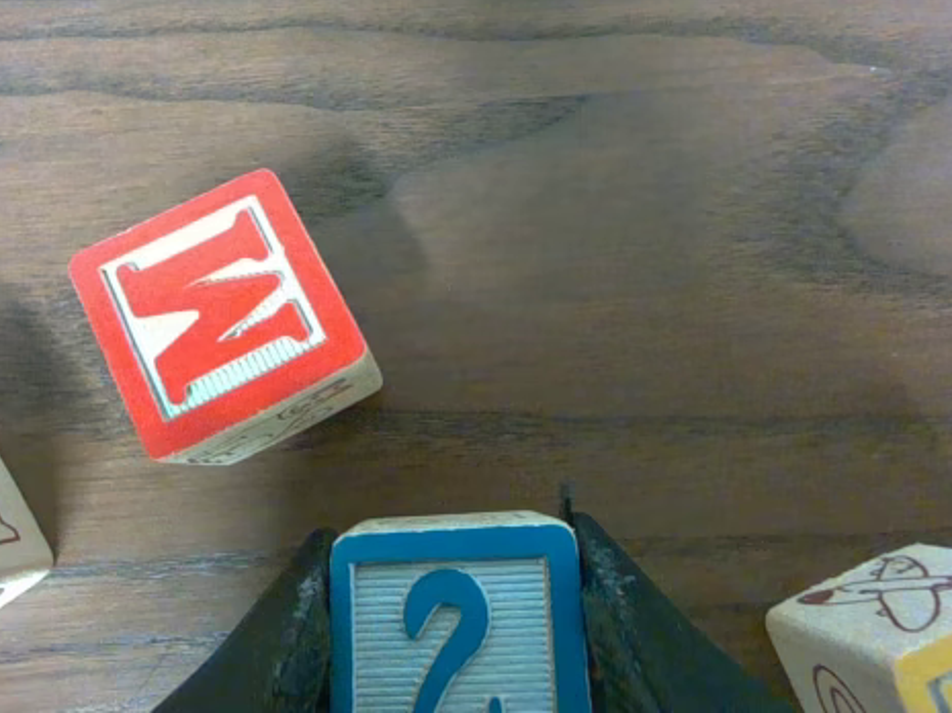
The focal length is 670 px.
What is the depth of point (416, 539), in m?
0.08
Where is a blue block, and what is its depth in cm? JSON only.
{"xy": [455, 586], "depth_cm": 7.7}
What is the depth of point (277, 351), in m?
0.08
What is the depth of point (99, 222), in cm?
11.8
